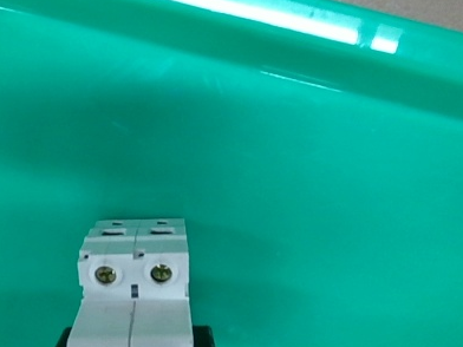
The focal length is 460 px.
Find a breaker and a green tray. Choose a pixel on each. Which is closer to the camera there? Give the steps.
Breaker: pixel (131, 336), depth ~ 13.0 cm
Green tray: pixel (28, 83), depth ~ 17.5 cm
Comparison: 13.0 < 17.5
Answer: breaker
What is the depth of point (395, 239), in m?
0.184
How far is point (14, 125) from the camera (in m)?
0.179
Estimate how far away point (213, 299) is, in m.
0.194
